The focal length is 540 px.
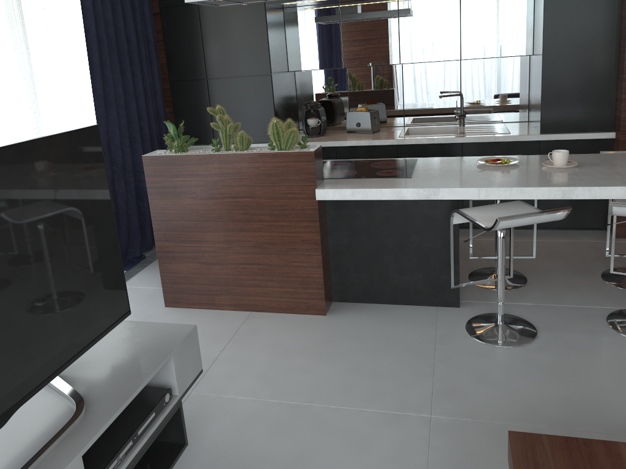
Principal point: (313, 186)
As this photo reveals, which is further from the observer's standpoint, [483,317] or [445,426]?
[483,317]

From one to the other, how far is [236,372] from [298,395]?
37 centimetres

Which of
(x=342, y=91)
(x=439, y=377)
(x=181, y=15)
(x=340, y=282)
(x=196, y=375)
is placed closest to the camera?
(x=196, y=375)

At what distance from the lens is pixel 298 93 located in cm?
507

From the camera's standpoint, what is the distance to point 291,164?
2921mm

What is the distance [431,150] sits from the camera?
4.23 meters

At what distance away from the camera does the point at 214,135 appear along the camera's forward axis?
465 centimetres

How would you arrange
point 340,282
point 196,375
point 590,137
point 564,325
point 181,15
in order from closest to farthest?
point 196,375 < point 564,325 < point 340,282 < point 590,137 < point 181,15

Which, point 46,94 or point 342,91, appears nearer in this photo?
point 46,94

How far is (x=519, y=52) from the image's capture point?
4332 millimetres

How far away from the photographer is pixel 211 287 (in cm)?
325

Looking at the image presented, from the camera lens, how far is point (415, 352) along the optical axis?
2.66m

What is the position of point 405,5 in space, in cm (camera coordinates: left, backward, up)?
(-76, -446, 150)

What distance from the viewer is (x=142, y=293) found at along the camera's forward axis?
11.8 feet

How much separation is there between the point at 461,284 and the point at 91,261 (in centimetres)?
193

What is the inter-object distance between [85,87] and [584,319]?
3.41m

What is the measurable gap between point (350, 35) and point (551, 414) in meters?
3.37

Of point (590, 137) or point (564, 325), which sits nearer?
point (564, 325)

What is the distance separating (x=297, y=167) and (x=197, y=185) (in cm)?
61

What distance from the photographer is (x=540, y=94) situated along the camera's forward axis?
3.99m

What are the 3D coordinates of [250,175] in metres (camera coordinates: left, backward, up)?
(0.34, -3.00, 0.06)

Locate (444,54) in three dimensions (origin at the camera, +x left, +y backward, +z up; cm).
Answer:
(-109, -448, 109)

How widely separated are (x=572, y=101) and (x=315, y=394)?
9.32ft
